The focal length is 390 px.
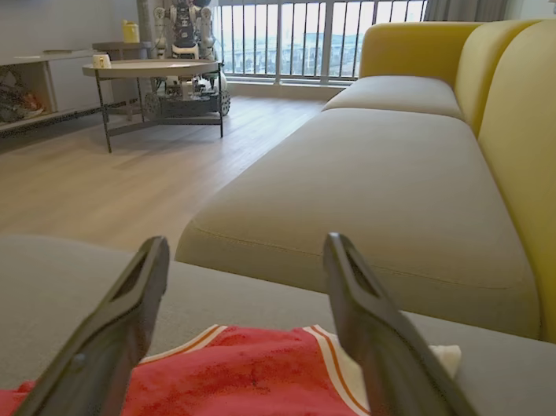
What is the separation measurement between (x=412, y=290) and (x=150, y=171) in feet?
5.329

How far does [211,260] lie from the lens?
0.671m

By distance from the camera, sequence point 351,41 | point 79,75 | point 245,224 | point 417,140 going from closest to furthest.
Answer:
1. point 245,224
2. point 417,140
3. point 79,75
4. point 351,41

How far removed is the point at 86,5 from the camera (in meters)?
2.952

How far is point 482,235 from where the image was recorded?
65.4 centimetres

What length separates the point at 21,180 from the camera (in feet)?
5.908

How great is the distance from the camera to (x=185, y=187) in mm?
1746

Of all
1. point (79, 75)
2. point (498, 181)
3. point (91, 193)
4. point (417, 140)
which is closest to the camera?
point (498, 181)

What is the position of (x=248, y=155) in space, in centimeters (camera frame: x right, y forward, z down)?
(-16.9, 221.2, -30.1)

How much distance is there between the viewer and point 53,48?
2.736m

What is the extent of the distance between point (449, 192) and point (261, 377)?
0.641 meters

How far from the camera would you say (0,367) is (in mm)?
315

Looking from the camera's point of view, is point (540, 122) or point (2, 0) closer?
point (540, 122)

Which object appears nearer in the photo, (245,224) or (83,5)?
(245,224)

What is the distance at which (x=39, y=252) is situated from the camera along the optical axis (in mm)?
516

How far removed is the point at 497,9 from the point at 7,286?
3711 millimetres

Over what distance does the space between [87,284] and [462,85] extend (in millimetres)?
2038

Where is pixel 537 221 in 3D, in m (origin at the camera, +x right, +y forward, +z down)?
(0.426, 0.678, 0.023)

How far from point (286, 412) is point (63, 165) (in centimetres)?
214.0

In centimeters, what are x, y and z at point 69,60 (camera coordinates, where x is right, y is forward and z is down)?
(-137.6, 245.3, -98.2)

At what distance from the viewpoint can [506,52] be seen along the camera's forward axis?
4.345 feet

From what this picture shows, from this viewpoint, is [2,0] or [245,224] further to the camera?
[2,0]

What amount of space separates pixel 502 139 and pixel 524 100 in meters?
0.134
